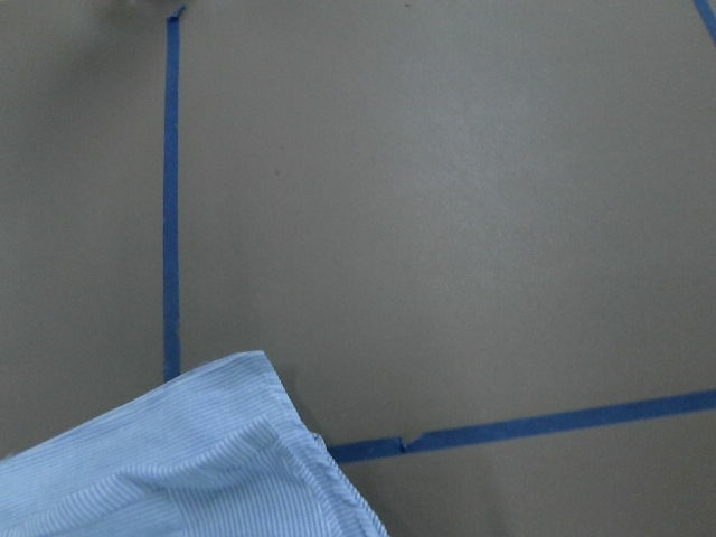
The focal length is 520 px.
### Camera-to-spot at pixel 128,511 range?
26.7 cm

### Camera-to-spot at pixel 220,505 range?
27.0 cm

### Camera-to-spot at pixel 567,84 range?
36.4 cm

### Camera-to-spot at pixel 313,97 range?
37.5 cm

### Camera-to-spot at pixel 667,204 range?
32.4 cm

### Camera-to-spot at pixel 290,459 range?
27.7 cm

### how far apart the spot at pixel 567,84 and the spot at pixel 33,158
38.5 cm

